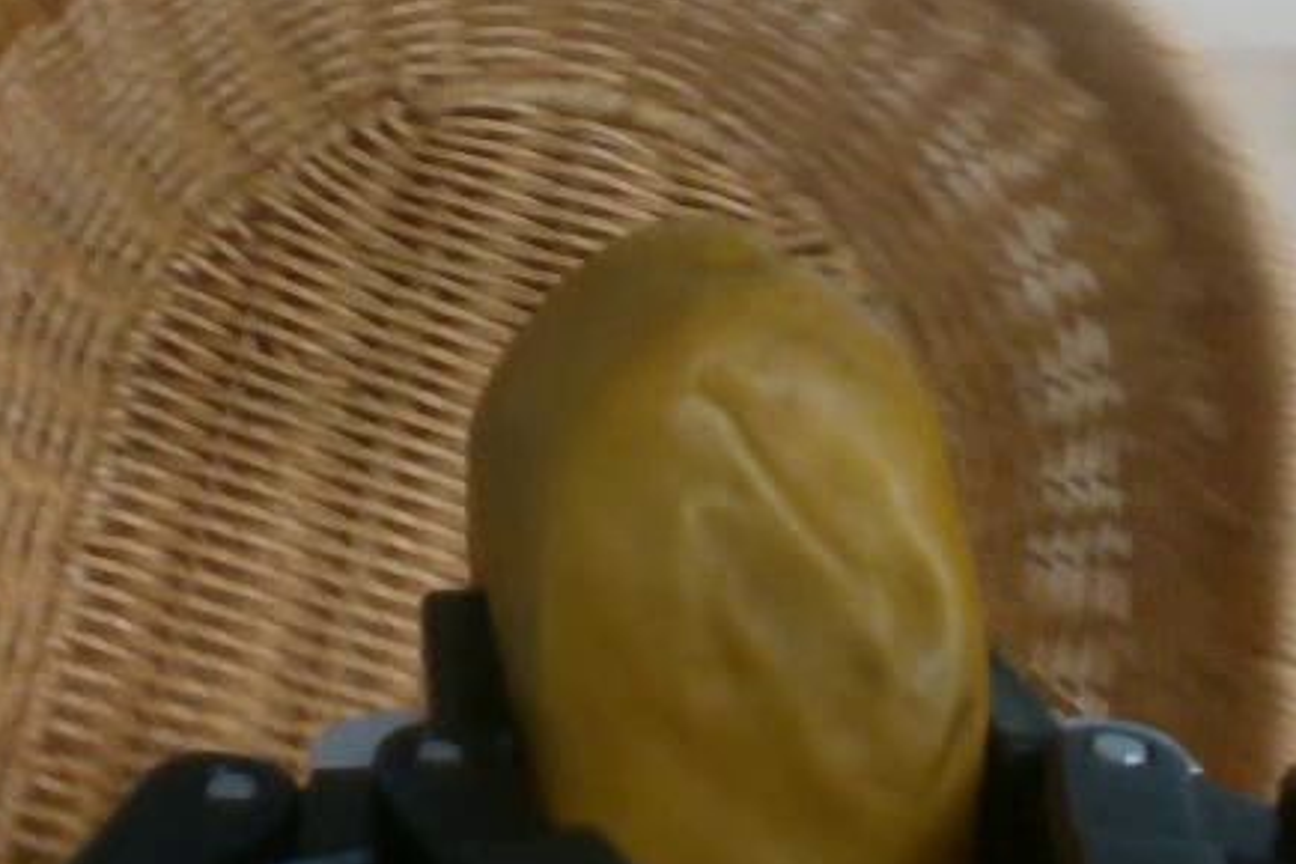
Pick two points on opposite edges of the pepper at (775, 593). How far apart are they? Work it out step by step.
Physical span ≈ 4.0 cm
Edge pixels: (504, 659), (970, 546)
Span in the image = √((970 − 504)² + (659 − 546)²) = 480 px
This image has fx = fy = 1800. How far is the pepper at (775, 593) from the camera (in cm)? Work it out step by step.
Distance from the camera = focal length × physical span / span in the image = 1800 × 4.0 / 480 = 15.0 cm
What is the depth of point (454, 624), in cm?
16.0
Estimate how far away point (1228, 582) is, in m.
0.31
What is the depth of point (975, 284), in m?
0.37
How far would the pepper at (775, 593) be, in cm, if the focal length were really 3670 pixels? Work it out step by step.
Distance from the camera = focal length × physical span / span in the image = 3670 × 4.0 / 480 = 30.6 cm
